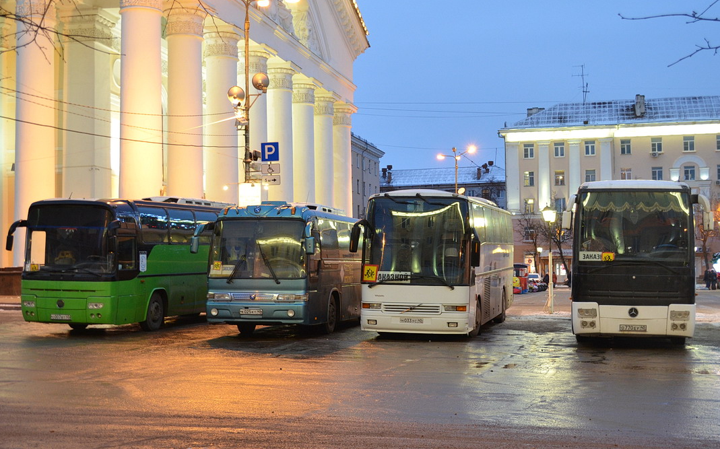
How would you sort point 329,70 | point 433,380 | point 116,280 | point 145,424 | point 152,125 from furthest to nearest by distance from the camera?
point 329,70
point 152,125
point 116,280
point 433,380
point 145,424

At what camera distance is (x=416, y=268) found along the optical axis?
1830cm

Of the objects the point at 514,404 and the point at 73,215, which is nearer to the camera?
the point at 514,404

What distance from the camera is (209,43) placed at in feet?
124

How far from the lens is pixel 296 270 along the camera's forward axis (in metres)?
19.1

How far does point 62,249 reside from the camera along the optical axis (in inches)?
769

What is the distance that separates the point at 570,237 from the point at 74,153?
47.2 m

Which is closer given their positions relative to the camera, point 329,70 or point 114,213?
point 114,213

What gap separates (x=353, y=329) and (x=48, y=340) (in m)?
7.67

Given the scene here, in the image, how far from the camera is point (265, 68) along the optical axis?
41696 millimetres

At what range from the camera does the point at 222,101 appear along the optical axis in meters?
37.2

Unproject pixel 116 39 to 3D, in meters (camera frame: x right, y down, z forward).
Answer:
(-11.06, -8.40, 38.97)

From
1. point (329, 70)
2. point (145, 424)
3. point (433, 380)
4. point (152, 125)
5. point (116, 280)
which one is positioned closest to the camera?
point (145, 424)

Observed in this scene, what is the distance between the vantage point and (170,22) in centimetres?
3423

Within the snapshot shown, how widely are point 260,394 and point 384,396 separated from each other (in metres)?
1.57

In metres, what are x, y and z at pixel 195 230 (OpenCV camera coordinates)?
(-3.86, 0.14, 20.22)

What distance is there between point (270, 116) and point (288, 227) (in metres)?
26.2

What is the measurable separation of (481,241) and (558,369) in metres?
6.20

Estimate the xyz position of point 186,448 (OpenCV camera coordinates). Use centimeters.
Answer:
(-157, 203, 779)

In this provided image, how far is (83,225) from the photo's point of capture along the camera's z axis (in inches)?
768

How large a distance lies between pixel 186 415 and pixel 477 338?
10846mm

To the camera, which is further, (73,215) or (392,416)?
(73,215)

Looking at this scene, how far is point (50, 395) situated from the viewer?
10895 mm
